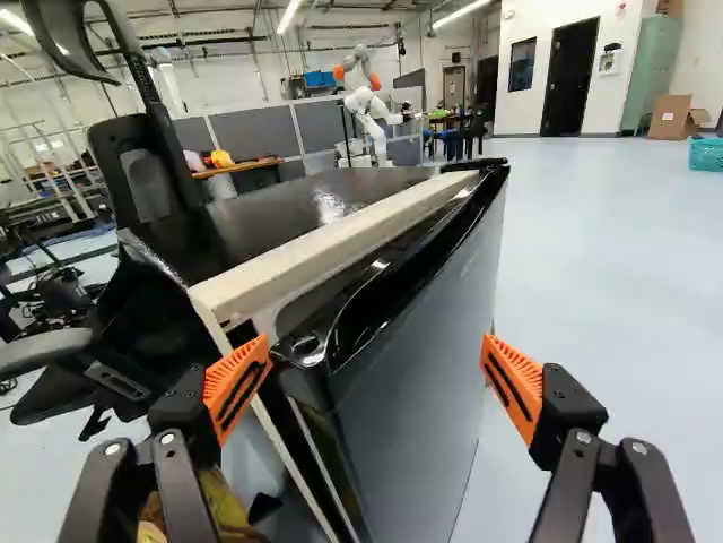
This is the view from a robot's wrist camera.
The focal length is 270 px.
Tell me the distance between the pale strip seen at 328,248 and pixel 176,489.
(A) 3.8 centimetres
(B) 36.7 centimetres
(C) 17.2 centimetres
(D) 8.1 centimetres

(C) 17.2 centimetres

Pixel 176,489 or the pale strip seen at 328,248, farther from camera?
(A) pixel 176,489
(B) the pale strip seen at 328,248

(B) the pale strip seen at 328,248

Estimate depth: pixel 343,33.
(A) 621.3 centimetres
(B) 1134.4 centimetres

(A) 621.3 centimetres

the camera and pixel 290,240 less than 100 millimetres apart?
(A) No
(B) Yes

(A) No

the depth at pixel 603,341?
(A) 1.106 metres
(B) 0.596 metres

(A) 1.106 metres

